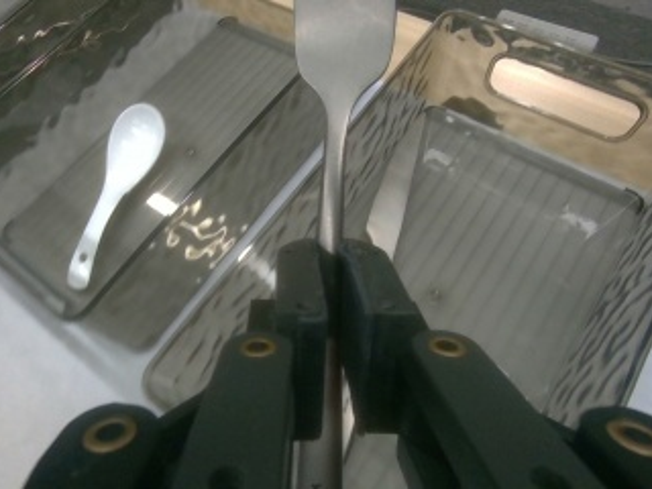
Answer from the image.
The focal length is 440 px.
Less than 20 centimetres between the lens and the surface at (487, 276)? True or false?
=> false
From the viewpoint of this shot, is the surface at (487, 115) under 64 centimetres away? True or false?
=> true
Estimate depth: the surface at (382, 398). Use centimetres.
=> 7.7
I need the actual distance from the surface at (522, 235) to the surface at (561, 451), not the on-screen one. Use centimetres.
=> 24.8
